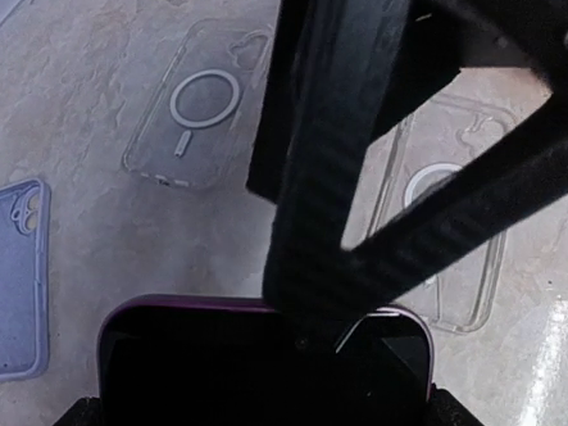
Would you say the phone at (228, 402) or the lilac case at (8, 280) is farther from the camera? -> lilac case
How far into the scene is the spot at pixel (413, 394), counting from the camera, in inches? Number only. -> 3.4
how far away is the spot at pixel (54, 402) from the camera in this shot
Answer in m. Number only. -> 0.246
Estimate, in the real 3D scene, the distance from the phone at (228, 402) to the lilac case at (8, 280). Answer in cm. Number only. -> 27.4
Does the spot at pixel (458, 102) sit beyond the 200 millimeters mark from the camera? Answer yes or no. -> Yes.
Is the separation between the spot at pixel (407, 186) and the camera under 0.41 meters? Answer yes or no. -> Yes.
